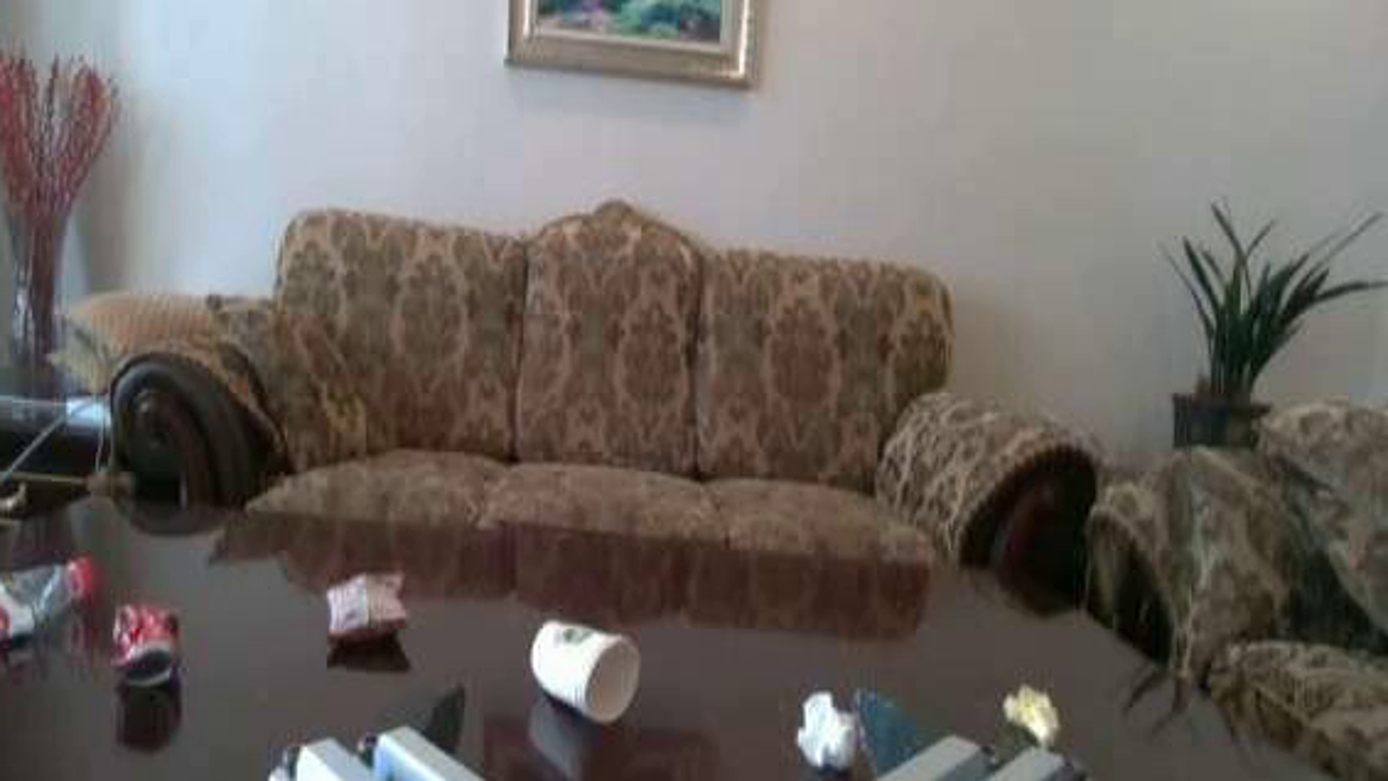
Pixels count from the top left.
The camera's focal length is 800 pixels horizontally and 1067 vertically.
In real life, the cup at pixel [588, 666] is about 11.8 cm long.
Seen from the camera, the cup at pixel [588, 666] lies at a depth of 79.6 cm.
